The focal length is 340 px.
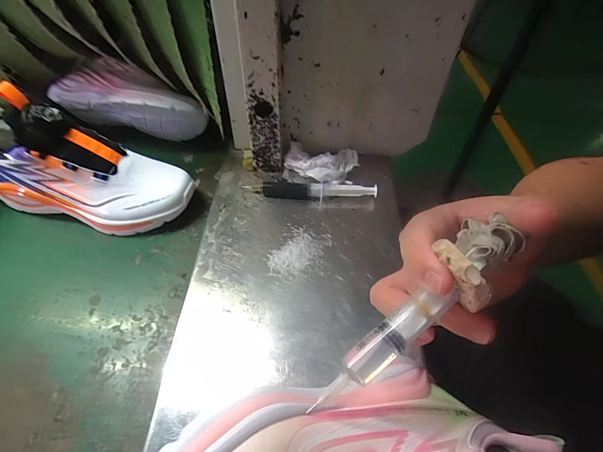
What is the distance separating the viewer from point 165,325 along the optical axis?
1.188 feet

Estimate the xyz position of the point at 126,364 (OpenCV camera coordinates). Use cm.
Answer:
(-17.2, 13.6, 33.6)

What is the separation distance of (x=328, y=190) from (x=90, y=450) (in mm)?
349

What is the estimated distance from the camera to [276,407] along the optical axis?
0.516 ft

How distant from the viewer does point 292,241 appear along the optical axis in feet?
1.306

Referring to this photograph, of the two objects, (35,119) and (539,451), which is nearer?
(539,451)

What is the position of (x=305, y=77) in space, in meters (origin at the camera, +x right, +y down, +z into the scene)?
(0.004, -0.175, 0.402)

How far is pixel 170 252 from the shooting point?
0.419 meters

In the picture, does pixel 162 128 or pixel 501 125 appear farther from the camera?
pixel 501 125

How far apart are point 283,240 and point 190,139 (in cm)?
24.9

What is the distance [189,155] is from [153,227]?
0.144 m

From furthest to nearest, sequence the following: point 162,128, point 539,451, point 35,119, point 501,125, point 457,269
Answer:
point 501,125 > point 162,128 > point 35,119 > point 539,451 > point 457,269

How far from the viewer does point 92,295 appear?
1.251ft

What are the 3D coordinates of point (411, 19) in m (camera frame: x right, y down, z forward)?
(0.118, -0.220, 0.364)

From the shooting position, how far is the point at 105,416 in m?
0.309

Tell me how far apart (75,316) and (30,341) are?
0.145ft

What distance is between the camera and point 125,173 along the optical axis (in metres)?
0.410

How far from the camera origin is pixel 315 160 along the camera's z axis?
44.0cm

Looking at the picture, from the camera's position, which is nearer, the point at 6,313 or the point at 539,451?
the point at 539,451

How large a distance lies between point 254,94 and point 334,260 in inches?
8.08

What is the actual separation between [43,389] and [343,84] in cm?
44.5

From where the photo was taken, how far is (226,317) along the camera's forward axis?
1.113ft

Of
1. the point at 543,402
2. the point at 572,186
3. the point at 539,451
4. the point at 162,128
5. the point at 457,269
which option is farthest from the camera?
the point at 162,128
